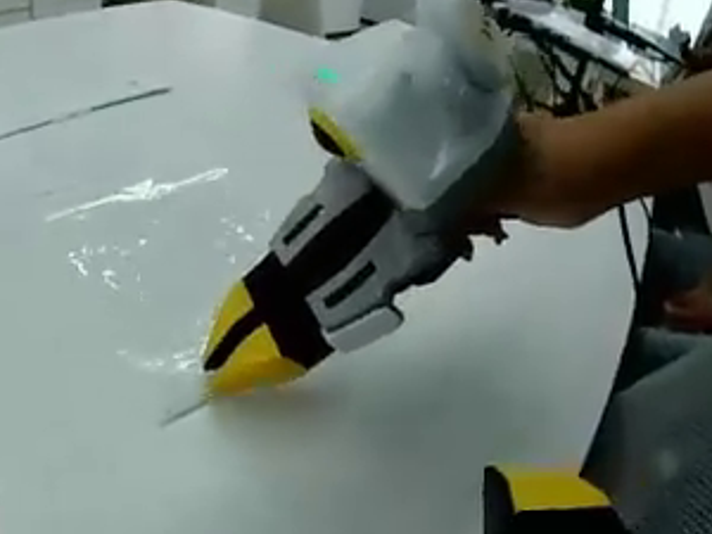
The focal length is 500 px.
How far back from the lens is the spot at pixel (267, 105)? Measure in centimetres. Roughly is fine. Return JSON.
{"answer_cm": 59}

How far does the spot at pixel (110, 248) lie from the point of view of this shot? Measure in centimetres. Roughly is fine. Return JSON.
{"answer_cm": 32}

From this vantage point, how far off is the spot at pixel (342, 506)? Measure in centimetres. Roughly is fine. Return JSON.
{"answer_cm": 22}

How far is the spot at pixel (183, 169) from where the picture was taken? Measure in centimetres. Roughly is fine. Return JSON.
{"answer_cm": 43}

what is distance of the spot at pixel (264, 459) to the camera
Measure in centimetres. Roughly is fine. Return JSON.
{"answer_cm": 23}

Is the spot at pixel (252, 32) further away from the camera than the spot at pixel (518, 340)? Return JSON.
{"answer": true}

